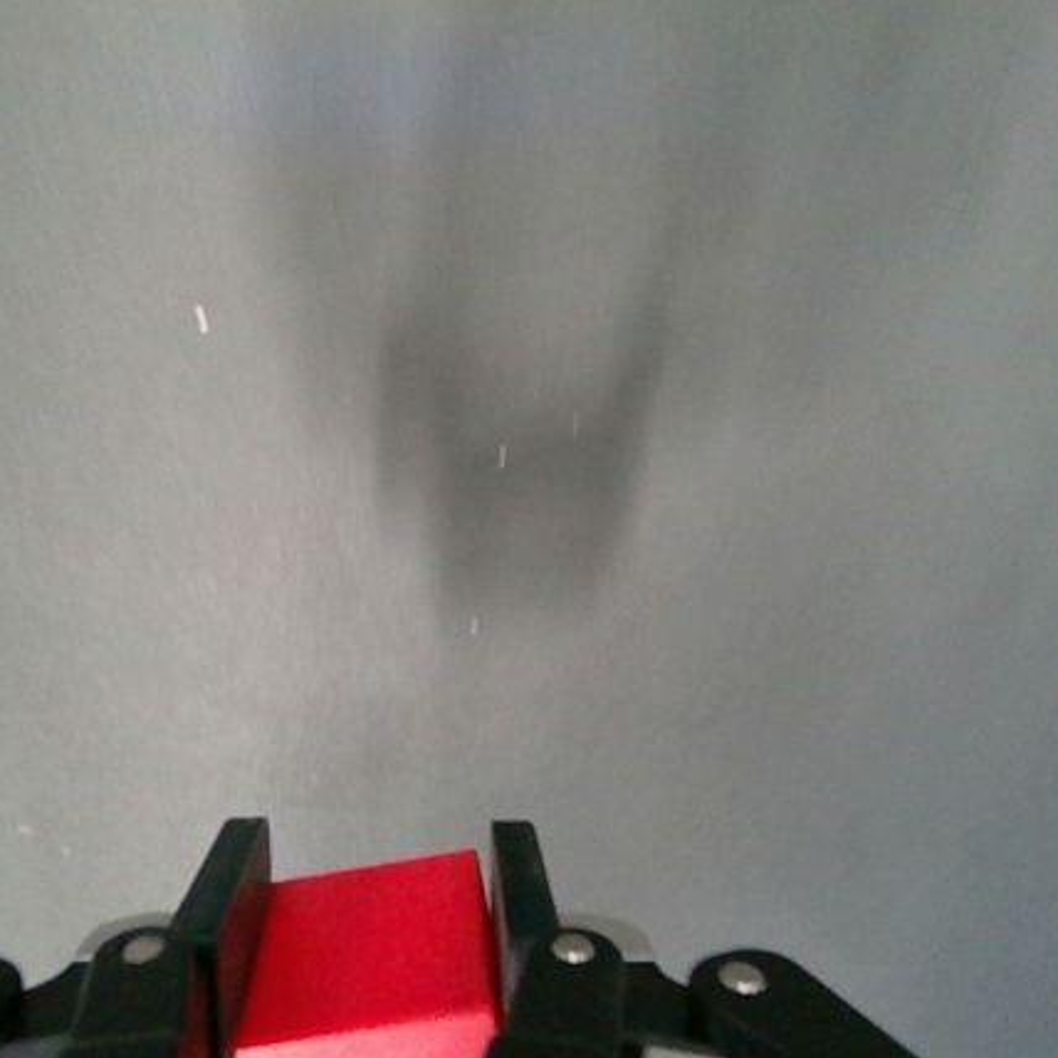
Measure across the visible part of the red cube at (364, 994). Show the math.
Actual size ≈ 3.4 cm
Opposite edges: (248, 994), (498, 994)
Size in the image = 498 - 248 = 250 px
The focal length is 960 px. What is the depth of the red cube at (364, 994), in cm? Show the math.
Depth = focal length · actual size / size in the image = 960 · 3.4 / 250 = 13.1 cm
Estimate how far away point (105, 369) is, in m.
0.202
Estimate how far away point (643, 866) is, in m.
0.258
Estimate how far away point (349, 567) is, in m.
0.221
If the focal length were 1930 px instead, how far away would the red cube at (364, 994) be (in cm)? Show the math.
Depth = focal length · actual size / size in the image = 1930 · 3.4 / 250 = 26.2 cm
